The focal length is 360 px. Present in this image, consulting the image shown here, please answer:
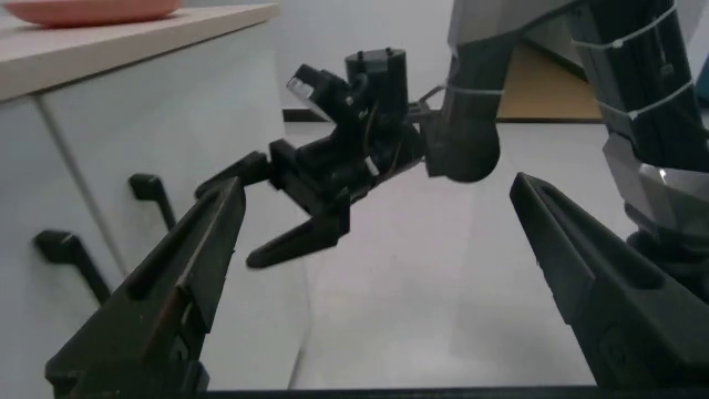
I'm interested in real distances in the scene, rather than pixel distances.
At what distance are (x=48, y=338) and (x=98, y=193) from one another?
4.27 inches

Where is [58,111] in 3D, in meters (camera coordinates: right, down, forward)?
(-0.196, -0.061, 0.239)

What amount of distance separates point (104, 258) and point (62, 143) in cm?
9.9

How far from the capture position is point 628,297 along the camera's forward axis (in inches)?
2.96

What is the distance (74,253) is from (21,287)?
36mm

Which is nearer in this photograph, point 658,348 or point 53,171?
point 658,348

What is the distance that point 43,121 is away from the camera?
232 millimetres

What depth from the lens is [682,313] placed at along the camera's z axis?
0.071 meters

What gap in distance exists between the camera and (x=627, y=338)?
0.075m

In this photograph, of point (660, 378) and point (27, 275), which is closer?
point (660, 378)

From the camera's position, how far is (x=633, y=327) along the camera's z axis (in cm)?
7.4

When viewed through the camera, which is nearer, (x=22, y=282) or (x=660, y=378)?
(x=660, y=378)

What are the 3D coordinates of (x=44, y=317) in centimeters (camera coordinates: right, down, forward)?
(-20.9, 7.7, 24.3)

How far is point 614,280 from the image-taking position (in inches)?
3.13

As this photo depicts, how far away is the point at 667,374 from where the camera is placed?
0.217ft

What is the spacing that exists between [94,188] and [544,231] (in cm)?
31.4

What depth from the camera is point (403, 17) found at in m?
1.600

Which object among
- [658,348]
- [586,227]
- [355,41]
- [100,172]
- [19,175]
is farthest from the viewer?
[355,41]

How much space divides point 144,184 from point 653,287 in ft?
1.114

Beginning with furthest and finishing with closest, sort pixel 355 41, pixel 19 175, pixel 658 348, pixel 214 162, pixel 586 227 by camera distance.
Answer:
pixel 355 41 > pixel 214 162 > pixel 19 175 > pixel 586 227 > pixel 658 348

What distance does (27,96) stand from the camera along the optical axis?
220mm

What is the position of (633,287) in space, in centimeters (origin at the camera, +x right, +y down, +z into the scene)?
(6.2, 1.9, 8.0)

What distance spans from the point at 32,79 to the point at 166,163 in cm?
14.9
